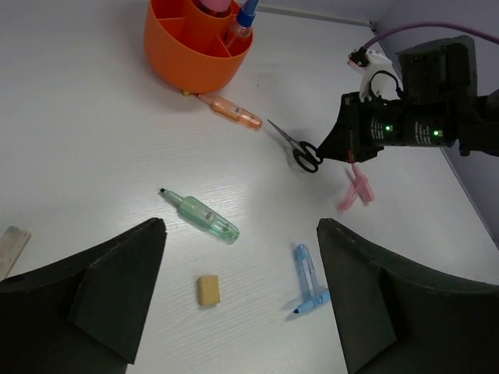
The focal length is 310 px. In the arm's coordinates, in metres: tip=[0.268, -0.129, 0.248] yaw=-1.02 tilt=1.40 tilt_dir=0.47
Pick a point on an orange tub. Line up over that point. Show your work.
Orange tub: pixel (188, 54)
Spot straight below the gripper: (159, 296)
Error right in the picture ≈ -0.016 m (measured in the arm's xy plane; from this camera angle, the point appears right of the landing spot)
Error up in the picture ≈ 0.285 m
Picture right, in the arm's axes = (cos(yaw), sin(yaw)) = (cos(-1.02), sin(-1.02)) = (0.523, -0.852)
Picture up, in the arm's axes = (-sin(yaw), cos(yaw)) = (0.852, 0.523)
Move = error right × picture right + error up × picture up = -0.016 × (0.523, -0.852) + 0.285 × (0.852, 0.523) = (0.234, 0.163) m
New position = tip + move = (0.268, -0.129) + (0.234, 0.163) = (0.502, 0.034) m
Distance to move = √(0.234² + 0.163²) = 0.285 m
Lined up before the move (within 0.02 m)? 0.285 ≥ 0.02, so no
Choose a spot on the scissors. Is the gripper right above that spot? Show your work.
Scissors: pixel (309, 163)
Spot straight below the gripper: (159, 296)
Error right in the picture ≈ 0.220 m
Error up in the picture ≈ 0.231 m
Picture right, in the arm's axes = (cos(yaw), sin(yaw)) = (cos(-1.02), sin(-1.02)) = (0.523, -0.852)
Picture up, in the arm's axes = (-sin(yaw), cos(yaw)) = (0.852, 0.523)
Move = error right × picture right + error up × picture up = 0.220 × (0.523, -0.852) + 0.231 × (0.852, 0.523) = (0.312, -0.067) m
New position = tip + move = (0.268, -0.129) + (0.312, -0.067) = (0.580, -0.196) m
Distance to move = √(0.312² + (-0.067)²) = 0.319 m
Lined up (within 0.02 m)? 0.319 ≥ 0.02, so no
